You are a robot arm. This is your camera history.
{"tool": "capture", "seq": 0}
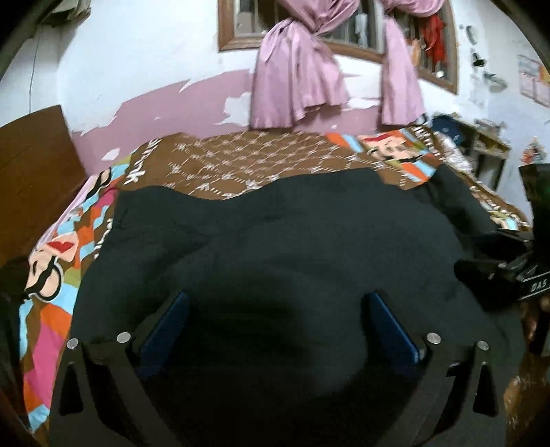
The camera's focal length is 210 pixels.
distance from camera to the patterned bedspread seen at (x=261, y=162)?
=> 0.653 meters
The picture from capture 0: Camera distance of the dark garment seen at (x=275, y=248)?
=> 0.136 meters
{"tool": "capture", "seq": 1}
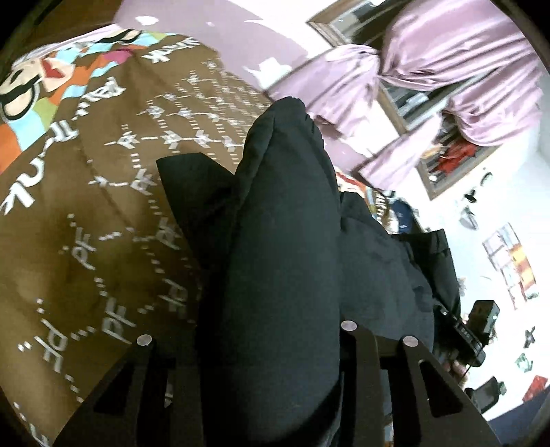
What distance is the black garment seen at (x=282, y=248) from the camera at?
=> 0.092 meters
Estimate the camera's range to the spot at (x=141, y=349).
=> 0.060 meters
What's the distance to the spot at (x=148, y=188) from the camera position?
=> 0.216 meters
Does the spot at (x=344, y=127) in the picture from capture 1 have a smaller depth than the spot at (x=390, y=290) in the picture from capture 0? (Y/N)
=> N
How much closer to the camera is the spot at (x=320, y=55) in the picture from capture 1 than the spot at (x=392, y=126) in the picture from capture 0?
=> 0.297 meters
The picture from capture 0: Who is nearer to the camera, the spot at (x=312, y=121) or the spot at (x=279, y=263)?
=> the spot at (x=279, y=263)
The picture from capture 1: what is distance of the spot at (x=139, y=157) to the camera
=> 0.227 meters
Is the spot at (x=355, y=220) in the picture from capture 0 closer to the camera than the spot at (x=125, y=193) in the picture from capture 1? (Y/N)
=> Y
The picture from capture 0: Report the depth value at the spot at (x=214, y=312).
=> 0.106 meters
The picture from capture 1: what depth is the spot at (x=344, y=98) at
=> 0.856 meters
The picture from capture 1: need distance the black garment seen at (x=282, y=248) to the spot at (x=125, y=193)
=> 0.203 meters
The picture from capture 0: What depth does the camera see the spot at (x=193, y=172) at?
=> 0.566 meters
